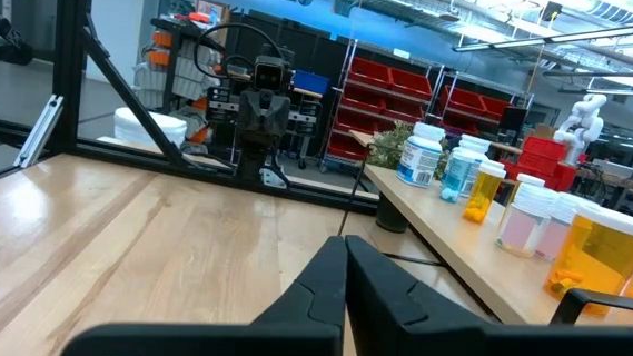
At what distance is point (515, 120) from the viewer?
426.5 cm

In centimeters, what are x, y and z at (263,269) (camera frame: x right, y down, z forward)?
(-7.1, 12.1, 47.1)

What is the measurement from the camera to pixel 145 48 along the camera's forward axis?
2.499 m

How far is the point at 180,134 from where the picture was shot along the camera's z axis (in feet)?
7.343

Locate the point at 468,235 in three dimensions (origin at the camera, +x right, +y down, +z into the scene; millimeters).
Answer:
(146, 55, 347)

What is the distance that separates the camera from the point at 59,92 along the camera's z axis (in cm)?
64.4

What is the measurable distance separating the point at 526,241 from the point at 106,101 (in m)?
5.025

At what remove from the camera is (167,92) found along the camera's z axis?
8.249 feet

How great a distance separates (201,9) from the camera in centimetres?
399.0

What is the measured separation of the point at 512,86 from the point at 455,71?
97.2 cm

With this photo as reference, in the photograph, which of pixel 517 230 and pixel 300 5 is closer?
pixel 517 230

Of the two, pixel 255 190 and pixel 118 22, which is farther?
pixel 118 22

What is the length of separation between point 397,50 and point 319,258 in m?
5.017

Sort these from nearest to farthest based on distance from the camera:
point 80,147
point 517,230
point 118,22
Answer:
point 517,230
point 80,147
point 118,22

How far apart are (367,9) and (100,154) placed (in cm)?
486.9

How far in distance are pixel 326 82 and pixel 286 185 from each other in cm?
355.8

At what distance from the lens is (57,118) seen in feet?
2.096

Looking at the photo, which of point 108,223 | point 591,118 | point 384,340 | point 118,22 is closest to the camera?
point 384,340

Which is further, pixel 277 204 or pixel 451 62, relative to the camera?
pixel 451 62

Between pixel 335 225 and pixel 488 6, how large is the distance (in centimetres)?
518.4

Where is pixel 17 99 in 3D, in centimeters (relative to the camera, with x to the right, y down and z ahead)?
(-291.5, -76.3, 342.4)

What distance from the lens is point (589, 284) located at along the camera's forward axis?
0.241 meters

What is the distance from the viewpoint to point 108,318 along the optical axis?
31.9cm
